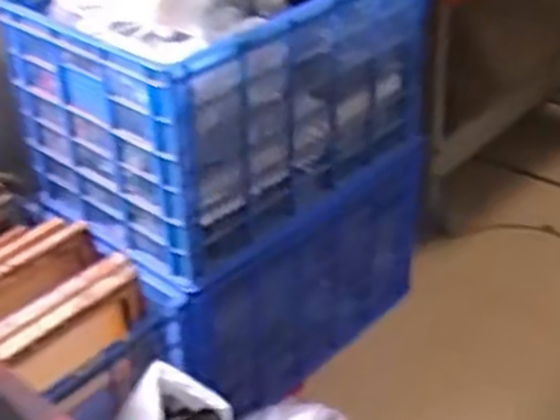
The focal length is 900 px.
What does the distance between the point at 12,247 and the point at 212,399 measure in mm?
458

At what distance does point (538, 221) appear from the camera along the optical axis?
2130 mm

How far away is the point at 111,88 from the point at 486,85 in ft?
3.338

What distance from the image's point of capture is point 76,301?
133.8cm

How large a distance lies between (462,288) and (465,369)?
0.611 feet

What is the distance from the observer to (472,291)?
2.131m

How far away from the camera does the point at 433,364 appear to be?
2115 mm

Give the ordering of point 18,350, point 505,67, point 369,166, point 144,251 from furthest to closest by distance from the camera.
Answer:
point 505,67 → point 369,166 → point 144,251 → point 18,350

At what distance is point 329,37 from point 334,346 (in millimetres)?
709

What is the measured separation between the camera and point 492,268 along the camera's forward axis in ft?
6.997

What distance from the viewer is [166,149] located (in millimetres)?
1318

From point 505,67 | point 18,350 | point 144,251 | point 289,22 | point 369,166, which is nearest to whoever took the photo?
point 18,350

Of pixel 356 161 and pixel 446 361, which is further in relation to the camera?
pixel 446 361

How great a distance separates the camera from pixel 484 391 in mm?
2076

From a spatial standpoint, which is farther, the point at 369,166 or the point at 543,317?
the point at 543,317

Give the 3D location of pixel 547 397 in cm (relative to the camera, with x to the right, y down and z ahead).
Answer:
(58.6, 41.0, 202.6)

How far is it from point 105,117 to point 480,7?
0.896 meters

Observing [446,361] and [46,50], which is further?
[446,361]

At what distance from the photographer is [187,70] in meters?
1.274

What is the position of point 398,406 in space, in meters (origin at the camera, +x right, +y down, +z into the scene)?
(0.270, 0.449, 2.094)

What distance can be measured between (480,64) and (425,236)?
42.3 centimetres

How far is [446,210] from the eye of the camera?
2.167 m

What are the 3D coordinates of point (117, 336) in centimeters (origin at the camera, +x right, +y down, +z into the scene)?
(-25.3, 19.7, 139.1)
